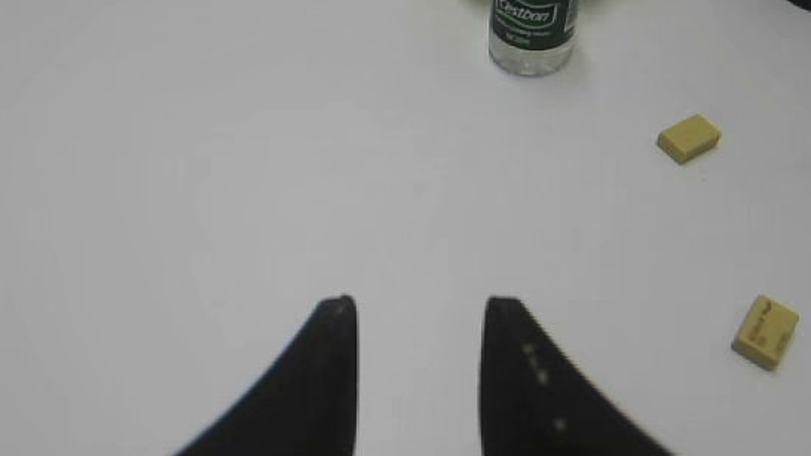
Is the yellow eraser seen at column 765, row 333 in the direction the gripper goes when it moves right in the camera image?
yes
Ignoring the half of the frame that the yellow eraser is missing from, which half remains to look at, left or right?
right
